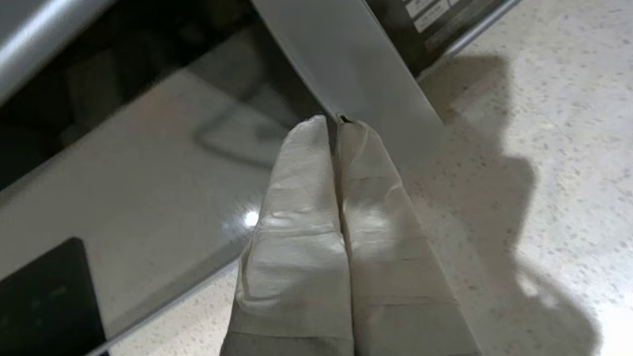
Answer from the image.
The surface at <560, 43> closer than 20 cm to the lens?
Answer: No
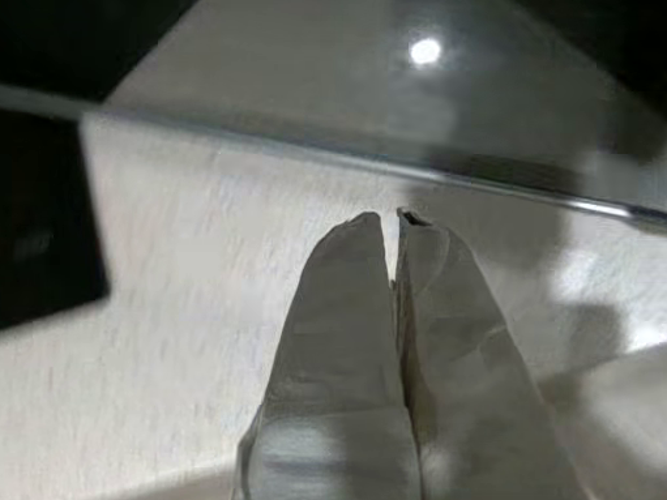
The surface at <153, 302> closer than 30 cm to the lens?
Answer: No
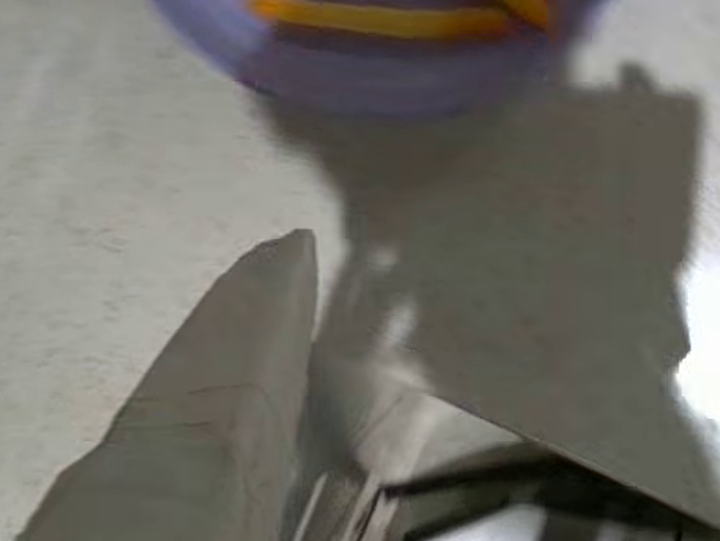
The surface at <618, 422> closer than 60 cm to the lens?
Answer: Yes
